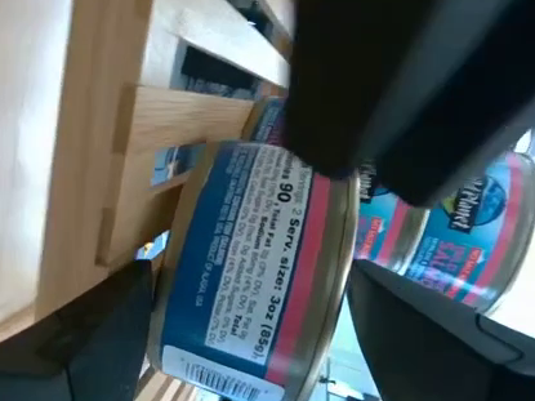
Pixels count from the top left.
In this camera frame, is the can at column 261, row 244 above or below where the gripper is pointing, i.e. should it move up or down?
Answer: up
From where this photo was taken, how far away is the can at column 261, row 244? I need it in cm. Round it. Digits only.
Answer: 10
